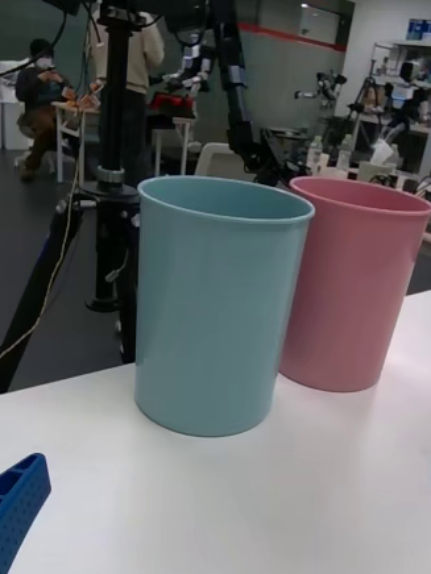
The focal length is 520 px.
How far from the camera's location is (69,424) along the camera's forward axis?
0.502 metres

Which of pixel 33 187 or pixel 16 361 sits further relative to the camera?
pixel 33 187

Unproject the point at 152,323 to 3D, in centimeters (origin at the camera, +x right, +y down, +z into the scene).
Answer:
(-5.8, 3.4, 48.2)

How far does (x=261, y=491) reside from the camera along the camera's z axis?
43.9 centimetres

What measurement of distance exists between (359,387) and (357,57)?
7.888m

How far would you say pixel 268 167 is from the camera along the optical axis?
0.862 metres

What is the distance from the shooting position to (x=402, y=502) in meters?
0.439

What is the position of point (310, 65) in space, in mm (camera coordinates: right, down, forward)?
(1372, -3185, 7538)

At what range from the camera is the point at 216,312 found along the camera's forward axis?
44.7 cm

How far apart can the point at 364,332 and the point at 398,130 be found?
554.7 cm

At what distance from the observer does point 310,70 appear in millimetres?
7555

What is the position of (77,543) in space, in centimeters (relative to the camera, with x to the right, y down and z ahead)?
(-10.2, 18.9, 37.3)

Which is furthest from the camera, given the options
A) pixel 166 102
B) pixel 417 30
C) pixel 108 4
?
pixel 417 30

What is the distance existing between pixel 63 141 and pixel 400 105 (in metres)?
3.576

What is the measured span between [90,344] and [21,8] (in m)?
5.482

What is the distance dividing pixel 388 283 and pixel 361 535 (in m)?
0.268

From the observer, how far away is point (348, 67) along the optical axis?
7.571 metres

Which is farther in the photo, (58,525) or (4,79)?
(4,79)

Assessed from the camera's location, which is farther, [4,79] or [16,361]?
[4,79]

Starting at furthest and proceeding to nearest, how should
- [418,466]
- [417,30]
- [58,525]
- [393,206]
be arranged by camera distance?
1. [417,30]
2. [393,206]
3. [418,466]
4. [58,525]

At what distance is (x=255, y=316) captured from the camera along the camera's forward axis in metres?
0.456

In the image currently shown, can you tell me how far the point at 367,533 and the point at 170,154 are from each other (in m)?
6.114

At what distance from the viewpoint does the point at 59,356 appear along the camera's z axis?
229.1 cm
